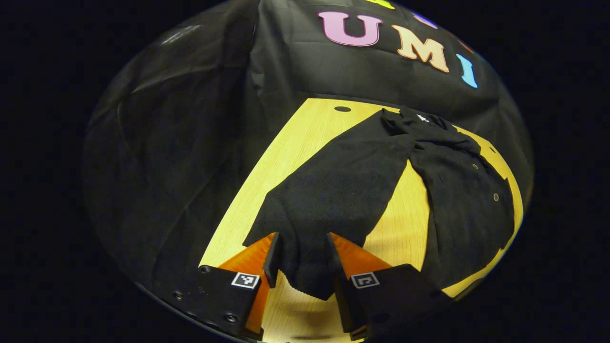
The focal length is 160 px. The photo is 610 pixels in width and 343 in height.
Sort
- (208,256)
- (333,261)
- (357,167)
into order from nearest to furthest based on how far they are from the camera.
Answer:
1. (333,261)
2. (208,256)
3. (357,167)

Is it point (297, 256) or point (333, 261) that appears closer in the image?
point (333, 261)

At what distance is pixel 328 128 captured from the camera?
316 mm

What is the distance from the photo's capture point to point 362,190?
0.573 feet

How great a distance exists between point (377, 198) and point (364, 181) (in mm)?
30

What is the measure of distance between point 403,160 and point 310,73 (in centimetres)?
66.0

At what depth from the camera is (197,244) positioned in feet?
1.03

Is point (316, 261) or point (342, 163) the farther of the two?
point (342, 163)

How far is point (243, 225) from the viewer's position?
15.2 cm

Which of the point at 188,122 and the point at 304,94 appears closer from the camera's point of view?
the point at 188,122

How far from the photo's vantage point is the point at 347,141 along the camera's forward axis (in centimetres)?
24.8

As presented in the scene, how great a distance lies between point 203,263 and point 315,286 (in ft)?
0.40

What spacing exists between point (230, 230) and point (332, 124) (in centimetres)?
31.7

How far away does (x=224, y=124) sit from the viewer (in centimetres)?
44.4

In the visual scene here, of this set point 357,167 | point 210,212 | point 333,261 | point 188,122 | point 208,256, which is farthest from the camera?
point 210,212

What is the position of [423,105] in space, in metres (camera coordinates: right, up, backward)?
(0.614, 0.396, -0.519)

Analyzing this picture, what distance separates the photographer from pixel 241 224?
0.502 feet

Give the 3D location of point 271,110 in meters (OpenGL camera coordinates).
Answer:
(-0.177, 0.377, -0.718)

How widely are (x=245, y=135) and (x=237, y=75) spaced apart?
30.6cm

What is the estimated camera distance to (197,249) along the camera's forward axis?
1.010 ft

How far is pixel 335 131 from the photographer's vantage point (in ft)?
1.01

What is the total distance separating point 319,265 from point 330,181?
0.11m

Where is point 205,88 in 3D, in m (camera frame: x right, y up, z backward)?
(-0.288, 0.278, -0.298)
